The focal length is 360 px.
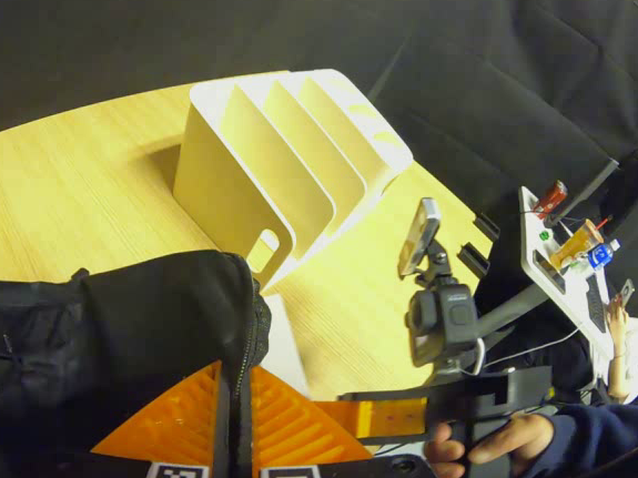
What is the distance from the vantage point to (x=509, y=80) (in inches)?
38.73

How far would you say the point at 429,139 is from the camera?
1.280 m

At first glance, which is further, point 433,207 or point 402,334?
point 402,334

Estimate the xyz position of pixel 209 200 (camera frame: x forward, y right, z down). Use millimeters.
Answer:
(451, -145, -59)

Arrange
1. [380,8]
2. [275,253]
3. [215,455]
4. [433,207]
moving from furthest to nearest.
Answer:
[380,8]
[275,253]
[433,207]
[215,455]

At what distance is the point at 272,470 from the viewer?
0.068 metres

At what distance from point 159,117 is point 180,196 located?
248 mm

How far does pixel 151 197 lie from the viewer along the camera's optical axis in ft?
1.595

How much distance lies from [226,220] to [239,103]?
18.4cm

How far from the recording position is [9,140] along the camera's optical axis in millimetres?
404

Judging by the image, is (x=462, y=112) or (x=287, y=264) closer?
(x=287, y=264)

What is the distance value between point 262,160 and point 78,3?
388mm

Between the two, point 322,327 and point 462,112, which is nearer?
point 322,327

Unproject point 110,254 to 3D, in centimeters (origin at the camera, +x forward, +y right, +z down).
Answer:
(40.1, -26.8, 2.5)

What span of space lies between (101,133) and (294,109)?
345 mm

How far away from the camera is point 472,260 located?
763 millimetres

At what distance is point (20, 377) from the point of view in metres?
0.208

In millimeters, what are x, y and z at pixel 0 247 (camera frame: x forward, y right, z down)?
(319, -403, 17)

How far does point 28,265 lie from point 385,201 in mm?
677

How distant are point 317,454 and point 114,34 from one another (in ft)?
2.089

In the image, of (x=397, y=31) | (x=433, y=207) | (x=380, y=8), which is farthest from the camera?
(x=397, y=31)

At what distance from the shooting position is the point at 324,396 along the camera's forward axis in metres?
0.433

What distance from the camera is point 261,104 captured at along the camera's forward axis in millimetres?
507
